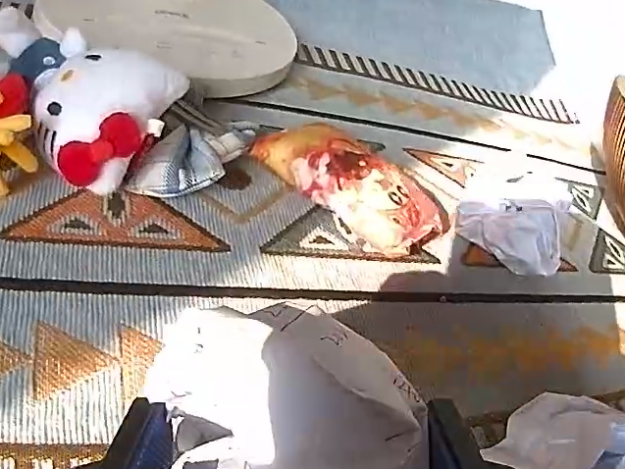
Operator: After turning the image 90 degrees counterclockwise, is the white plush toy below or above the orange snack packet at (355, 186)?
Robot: below
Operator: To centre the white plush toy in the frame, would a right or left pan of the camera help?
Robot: left
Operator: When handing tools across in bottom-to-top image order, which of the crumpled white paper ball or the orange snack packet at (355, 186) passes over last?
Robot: the orange snack packet
